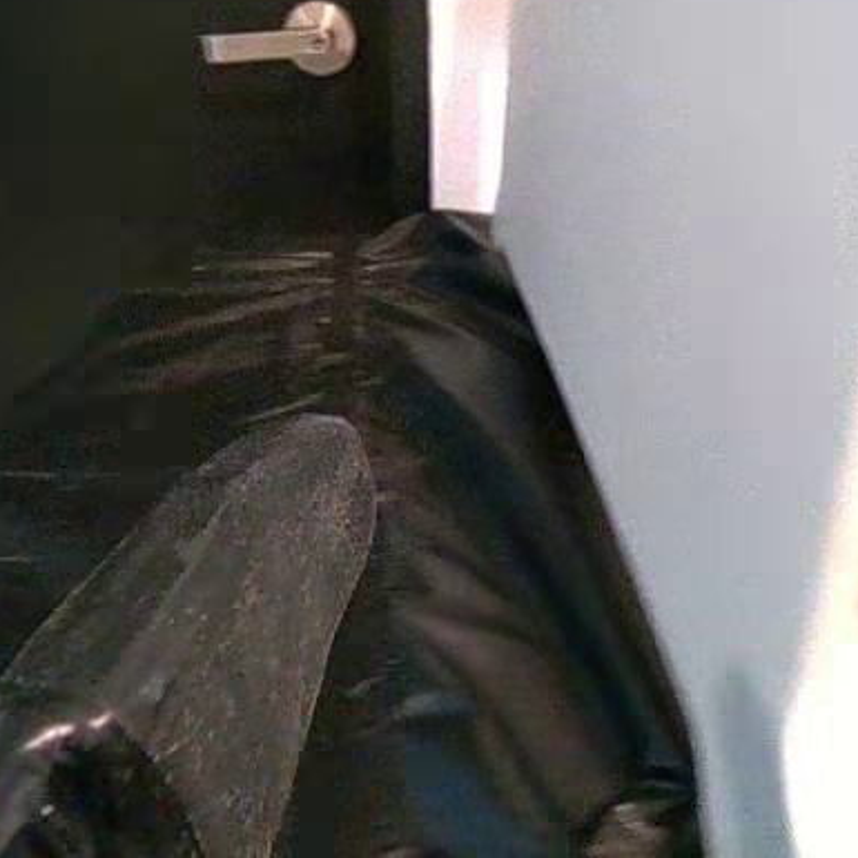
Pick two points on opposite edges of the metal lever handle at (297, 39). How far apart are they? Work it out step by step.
Physical size ≈ 13.2 cm
Edge pixels: (201, 39), (355, 39)
Size in pixels = 355 − 201 = 154 px
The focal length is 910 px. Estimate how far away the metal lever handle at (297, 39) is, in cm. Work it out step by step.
Depth = focal length × physical size / size in pixels = 910 × 13.2 / 154 = 78.0 cm
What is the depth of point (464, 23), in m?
0.743
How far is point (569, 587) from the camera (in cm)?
27.8
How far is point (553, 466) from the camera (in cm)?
34.4
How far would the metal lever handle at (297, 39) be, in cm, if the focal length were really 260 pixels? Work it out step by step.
Depth = focal length × physical size / size in pixels = 260 × 13.2 / 154 = 22.3 cm
